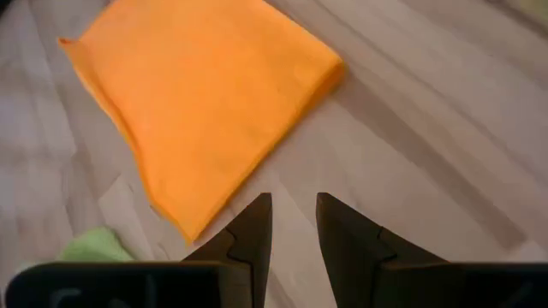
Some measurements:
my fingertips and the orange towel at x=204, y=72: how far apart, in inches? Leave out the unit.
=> 7.7
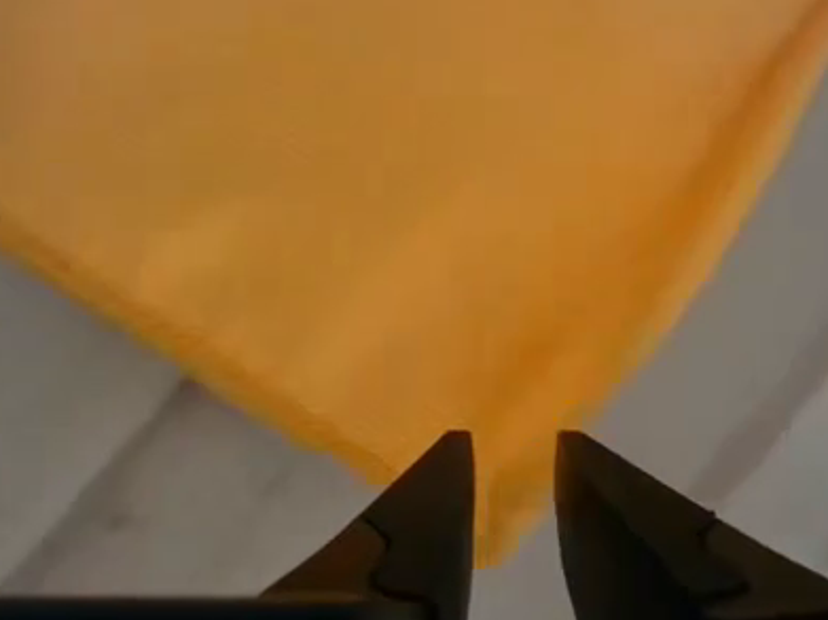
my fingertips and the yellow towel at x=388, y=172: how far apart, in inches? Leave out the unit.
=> 2.9
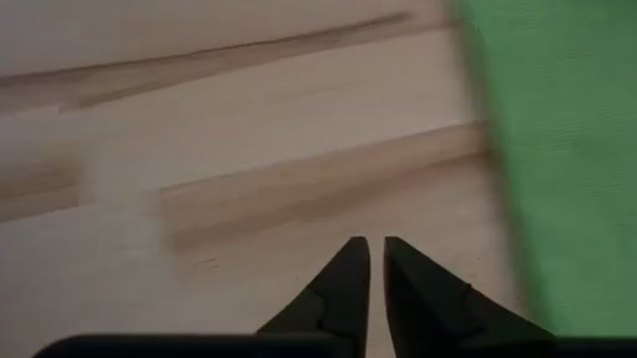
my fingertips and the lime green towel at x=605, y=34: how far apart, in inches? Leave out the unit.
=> 6.1
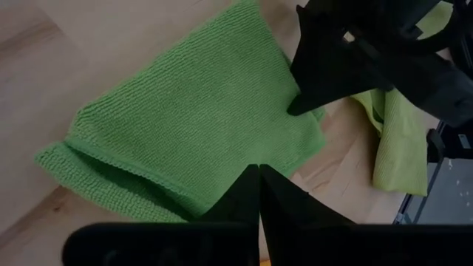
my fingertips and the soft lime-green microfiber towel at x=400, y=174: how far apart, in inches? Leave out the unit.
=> 11.4
